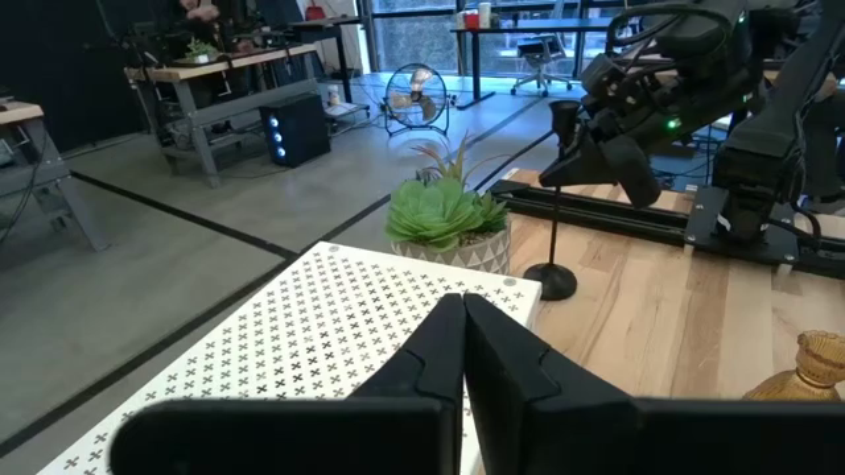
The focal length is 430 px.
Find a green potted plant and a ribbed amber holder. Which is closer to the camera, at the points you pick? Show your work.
Green potted plant: pixel (446, 222), depth: about 42.4 cm
Ribbed amber holder: pixel (806, 383), depth: about 33.9 cm
Depths: 33.9 < 42.4
Answer: ribbed amber holder
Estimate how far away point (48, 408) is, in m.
1.568
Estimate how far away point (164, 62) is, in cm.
307.0
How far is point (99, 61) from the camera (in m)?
3.999
